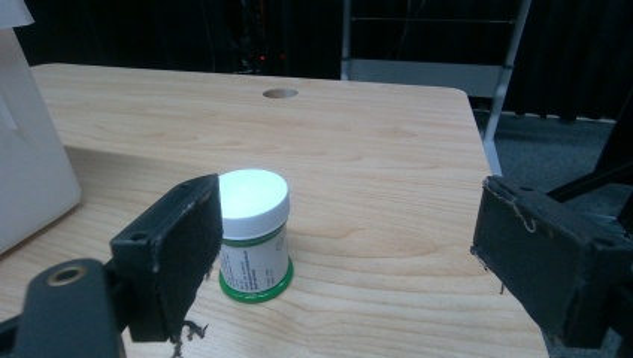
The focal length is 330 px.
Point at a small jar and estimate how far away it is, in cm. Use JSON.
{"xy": [256, 269], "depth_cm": 15.0}
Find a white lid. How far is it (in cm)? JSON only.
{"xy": [254, 190], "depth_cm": 14.8}
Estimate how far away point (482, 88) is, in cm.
137.3
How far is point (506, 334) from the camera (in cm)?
14.3
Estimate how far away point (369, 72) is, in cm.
146.1
